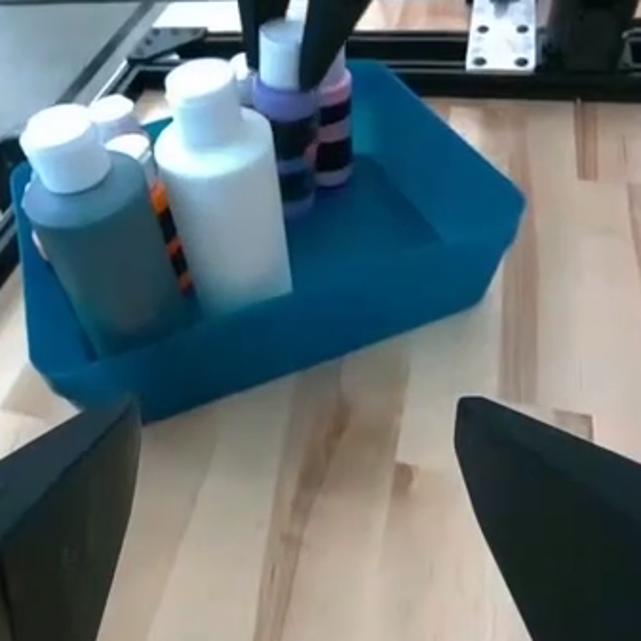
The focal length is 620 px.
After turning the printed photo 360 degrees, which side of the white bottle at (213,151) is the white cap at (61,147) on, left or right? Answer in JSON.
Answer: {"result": "left"}
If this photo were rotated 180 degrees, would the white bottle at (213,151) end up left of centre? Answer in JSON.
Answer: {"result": "no"}
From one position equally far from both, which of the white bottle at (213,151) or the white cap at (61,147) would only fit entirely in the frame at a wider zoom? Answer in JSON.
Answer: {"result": "the white bottle"}
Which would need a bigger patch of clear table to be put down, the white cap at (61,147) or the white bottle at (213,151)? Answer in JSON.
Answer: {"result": "the white bottle"}
